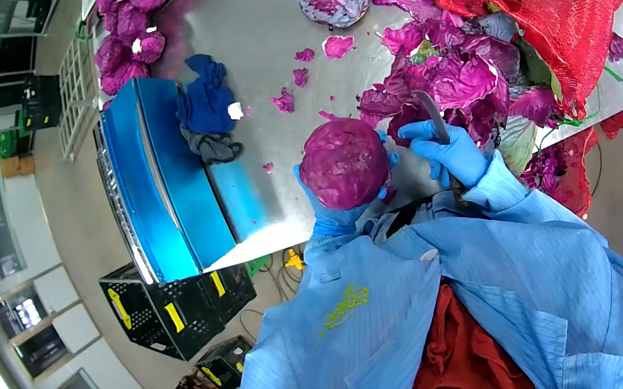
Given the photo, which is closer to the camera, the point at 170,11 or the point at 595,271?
the point at 595,271

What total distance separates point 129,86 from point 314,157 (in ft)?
1.691

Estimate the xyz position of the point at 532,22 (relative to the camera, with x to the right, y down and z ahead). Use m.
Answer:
(0.341, -0.274, 0.275)

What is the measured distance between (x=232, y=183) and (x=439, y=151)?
50.4 centimetres

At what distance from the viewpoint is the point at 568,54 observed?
0.267 metres

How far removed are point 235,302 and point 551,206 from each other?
48.55 inches

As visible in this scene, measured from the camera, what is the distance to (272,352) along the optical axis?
0.766 feet

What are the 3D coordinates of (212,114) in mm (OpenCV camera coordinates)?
(-237, -183, 616)

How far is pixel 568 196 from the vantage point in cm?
83.8

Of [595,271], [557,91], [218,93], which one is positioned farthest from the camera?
[218,93]

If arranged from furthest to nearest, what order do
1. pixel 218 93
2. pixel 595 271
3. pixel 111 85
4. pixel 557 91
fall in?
pixel 111 85
pixel 218 93
pixel 557 91
pixel 595 271

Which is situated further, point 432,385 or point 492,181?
point 492,181

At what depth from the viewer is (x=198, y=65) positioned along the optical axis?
1.988ft

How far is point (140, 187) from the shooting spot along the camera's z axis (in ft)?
1.874

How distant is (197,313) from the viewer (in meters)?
1.004

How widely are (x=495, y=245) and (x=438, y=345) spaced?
12.6 centimetres

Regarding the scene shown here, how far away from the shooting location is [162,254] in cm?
60.2

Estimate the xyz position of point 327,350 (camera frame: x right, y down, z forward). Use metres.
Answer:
(0.010, 0.139, 0.223)

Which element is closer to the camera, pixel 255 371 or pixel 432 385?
pixel 432 385

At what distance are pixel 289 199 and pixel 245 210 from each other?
0.126m

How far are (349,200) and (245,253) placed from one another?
1.378ft

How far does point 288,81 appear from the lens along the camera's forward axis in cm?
56.0

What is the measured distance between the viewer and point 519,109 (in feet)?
1.270
